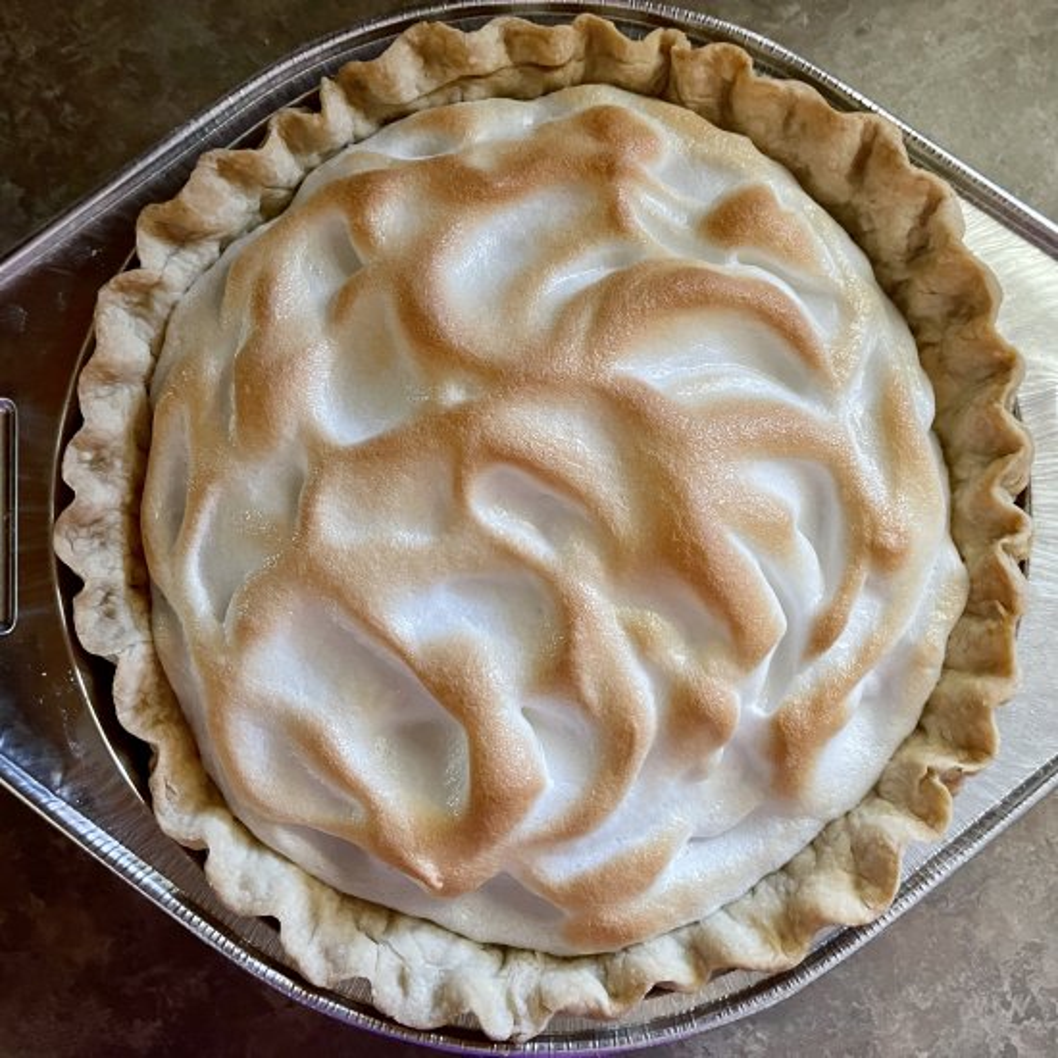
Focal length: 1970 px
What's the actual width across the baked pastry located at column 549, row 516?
About 24.6 cm

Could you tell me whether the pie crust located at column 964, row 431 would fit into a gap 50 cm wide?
Yep

